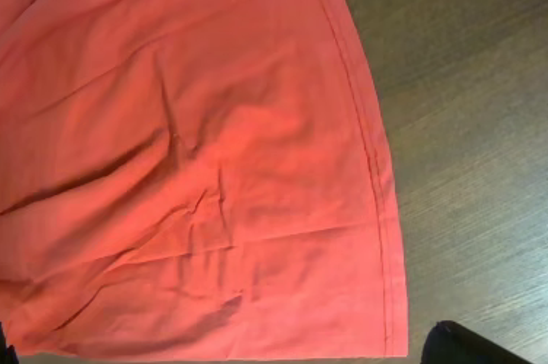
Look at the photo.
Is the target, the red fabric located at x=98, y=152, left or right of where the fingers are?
left

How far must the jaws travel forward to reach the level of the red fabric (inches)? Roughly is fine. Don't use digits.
thirteen inches

